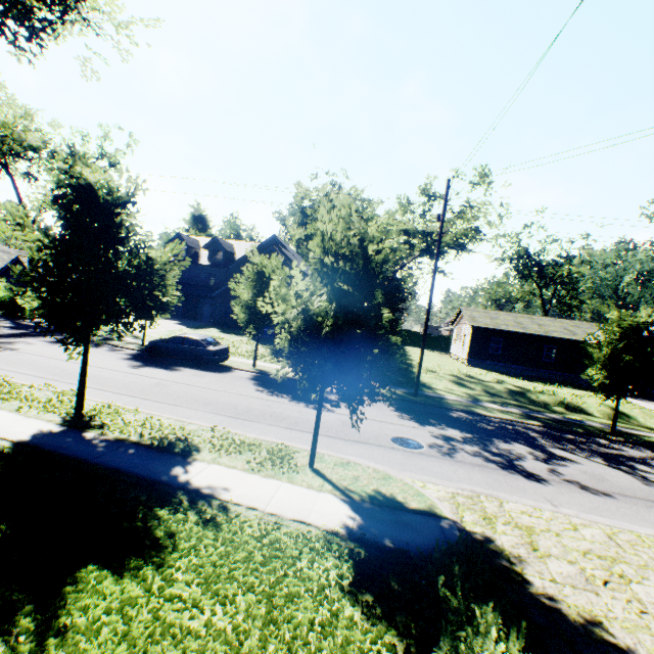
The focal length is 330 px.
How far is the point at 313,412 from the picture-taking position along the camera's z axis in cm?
1299

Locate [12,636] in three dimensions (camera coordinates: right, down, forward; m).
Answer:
(-3.00, 2.95, 3.12)

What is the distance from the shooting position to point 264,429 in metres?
10.4

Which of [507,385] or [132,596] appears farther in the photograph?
[507,385]

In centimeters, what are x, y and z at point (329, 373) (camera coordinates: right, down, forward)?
(6, 112, 785)

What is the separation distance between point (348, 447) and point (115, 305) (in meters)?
7.74

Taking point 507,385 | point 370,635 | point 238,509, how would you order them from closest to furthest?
point 370,635 → point 238,509 → point 507,385

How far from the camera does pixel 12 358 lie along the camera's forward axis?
576 inches

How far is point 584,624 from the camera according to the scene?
462 cm

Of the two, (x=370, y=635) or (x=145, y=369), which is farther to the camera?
(x=145, y=369)

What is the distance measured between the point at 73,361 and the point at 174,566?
49.7 ft

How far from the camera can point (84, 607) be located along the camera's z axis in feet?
11.7

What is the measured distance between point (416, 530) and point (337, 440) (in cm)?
442

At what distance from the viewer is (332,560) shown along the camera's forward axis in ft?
16.7

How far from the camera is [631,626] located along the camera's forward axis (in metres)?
4.73

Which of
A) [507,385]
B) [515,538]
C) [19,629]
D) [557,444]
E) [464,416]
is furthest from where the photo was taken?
[507,385]

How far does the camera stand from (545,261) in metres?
56.2

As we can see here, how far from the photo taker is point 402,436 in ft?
37.9

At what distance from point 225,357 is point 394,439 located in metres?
11.7

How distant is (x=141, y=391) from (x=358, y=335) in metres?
9.64

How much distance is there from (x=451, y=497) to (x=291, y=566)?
457 centimetres

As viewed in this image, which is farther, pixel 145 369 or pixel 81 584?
pixel 145 369

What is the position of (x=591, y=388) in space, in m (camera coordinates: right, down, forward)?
(24.03, 5.62, 29.75)
